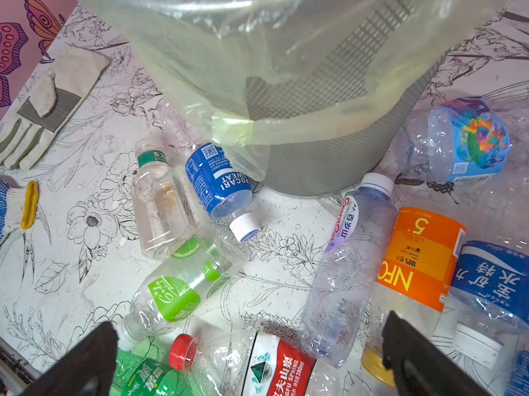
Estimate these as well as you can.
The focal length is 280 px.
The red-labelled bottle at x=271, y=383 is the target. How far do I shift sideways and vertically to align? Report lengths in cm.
right: 1.9, down: 19.3

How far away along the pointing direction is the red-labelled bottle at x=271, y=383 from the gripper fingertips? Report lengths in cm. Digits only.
9.4

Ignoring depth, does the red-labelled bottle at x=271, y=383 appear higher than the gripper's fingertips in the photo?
no

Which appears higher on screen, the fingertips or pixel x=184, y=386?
the fingertips

